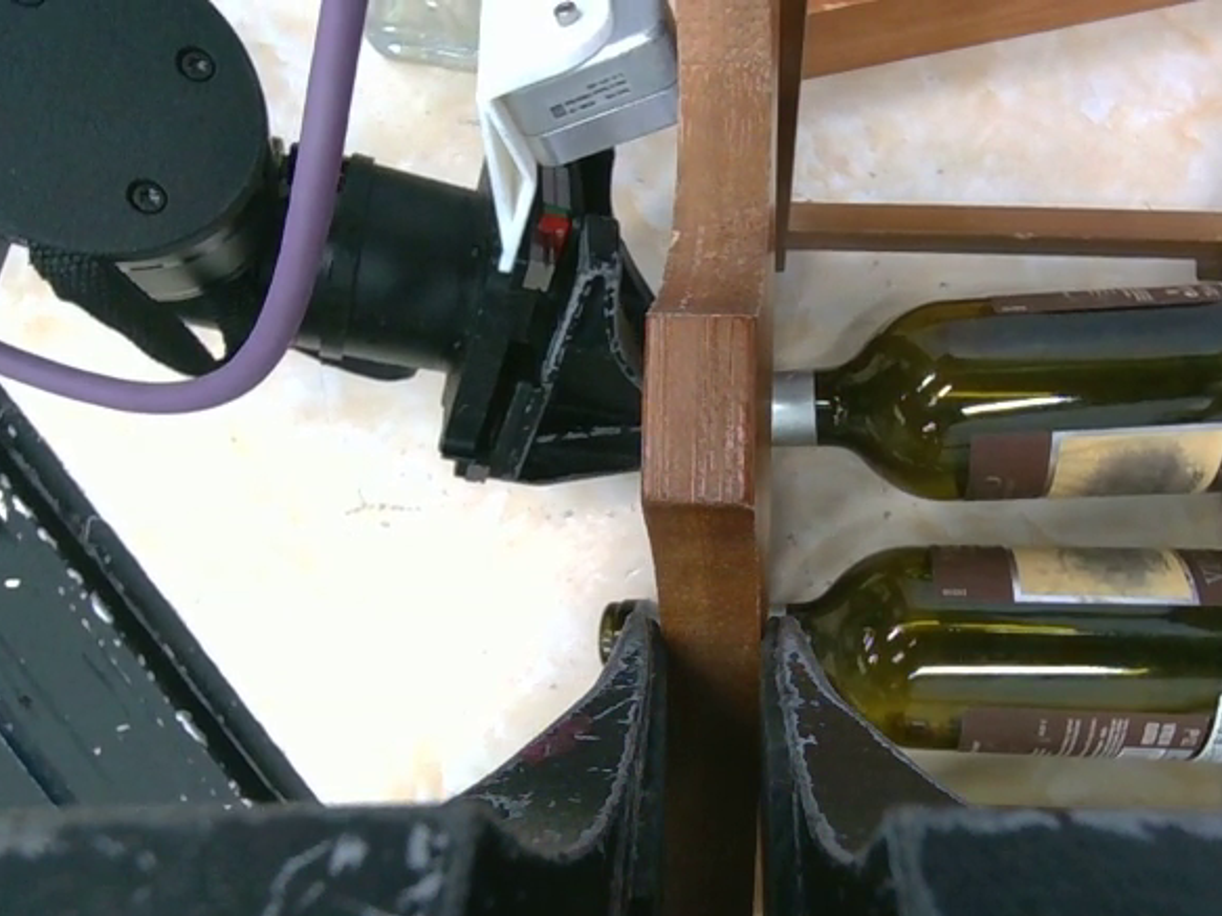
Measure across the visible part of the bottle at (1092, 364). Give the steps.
Actual size ≈ 7.0 cm
Endpoints: (1089, 293), (1099, 496)
Size in the image = √((1099 - 1089)² + (496 - 293)²) = 203 px
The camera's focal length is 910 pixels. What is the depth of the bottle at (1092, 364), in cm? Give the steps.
Distance from the camera = focal length × actual size / size in the image = 910 × 7.0 / 203 = 31.4 cm
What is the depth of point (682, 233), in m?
0.135
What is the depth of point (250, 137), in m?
0.176
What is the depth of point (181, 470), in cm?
38.2
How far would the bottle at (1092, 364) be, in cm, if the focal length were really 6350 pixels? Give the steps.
Distance from the camera = focal length × actual size / size in the image = 6350 × 7.0 / 203 = 219.0 cm
